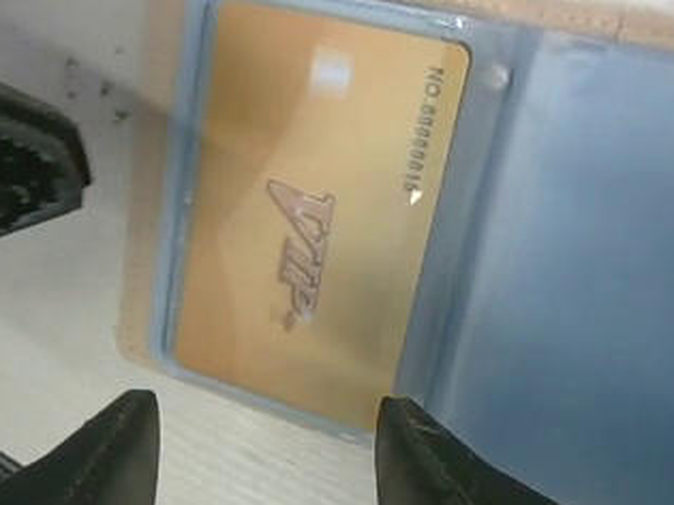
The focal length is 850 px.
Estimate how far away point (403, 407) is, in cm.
13.3
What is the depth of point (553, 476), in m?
0.17
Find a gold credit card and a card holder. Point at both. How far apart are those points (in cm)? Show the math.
Gold credit card: pixel (326, 125), depth ≈ 17.7 cm
Card holder: pixel (570, 234), depth ≈ 15.9 cm
Offset across the image ≈ 5.1 cm
Depth offset = 17.7 - 15.9 = 1.8 cm
Distance = √(offset across the image² + depth offset²) = √(5.1² + 1.8²) = 5.4 cm
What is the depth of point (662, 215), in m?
0.15
